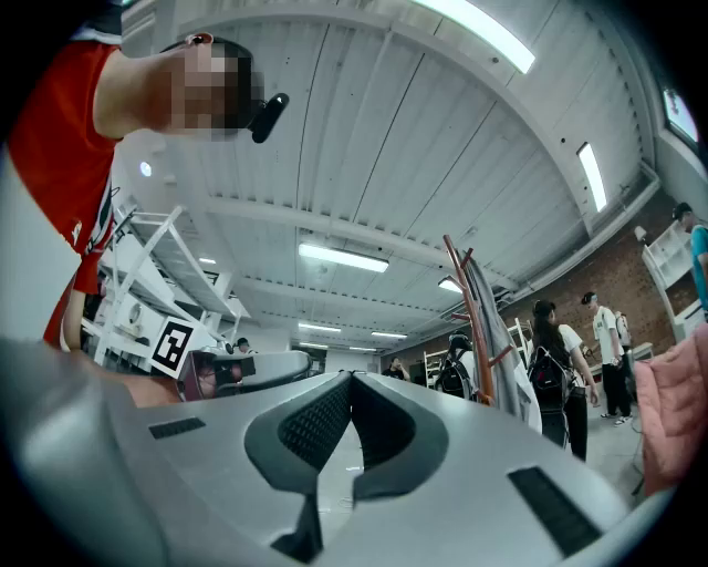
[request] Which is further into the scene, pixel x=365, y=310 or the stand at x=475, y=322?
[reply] Pixel x=365, y=310, by depth.
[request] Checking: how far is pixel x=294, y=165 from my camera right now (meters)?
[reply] Its depth is about 1.466 m.
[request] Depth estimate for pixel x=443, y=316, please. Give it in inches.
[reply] Looks like 164.7 in.
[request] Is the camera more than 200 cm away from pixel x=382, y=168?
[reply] nope
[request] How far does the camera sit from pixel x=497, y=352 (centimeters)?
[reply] About 45.5 cm.
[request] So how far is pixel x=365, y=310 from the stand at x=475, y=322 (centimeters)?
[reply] I get 366.3 cm.
